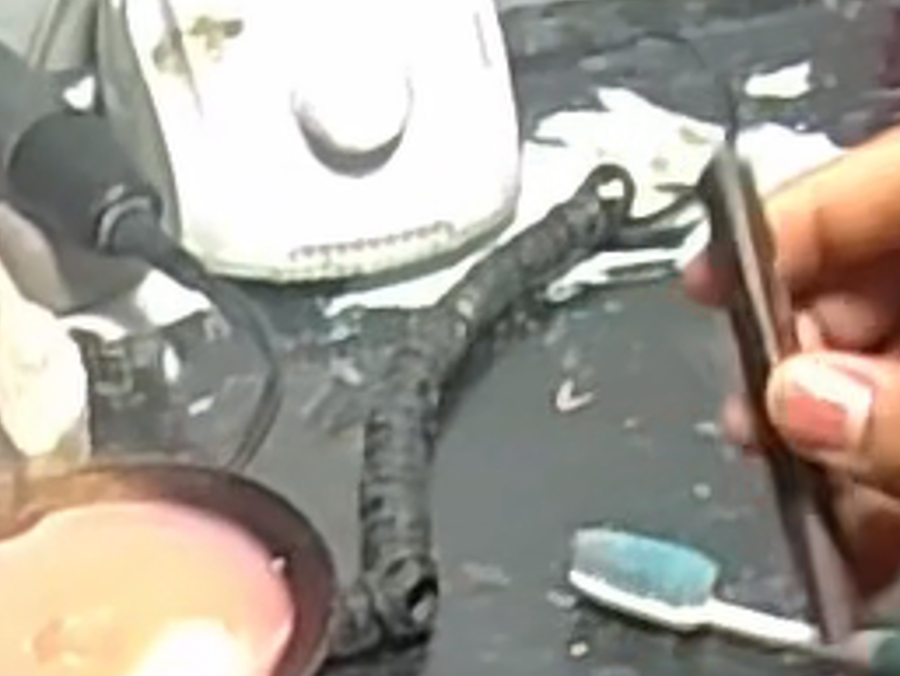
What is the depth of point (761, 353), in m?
0.352
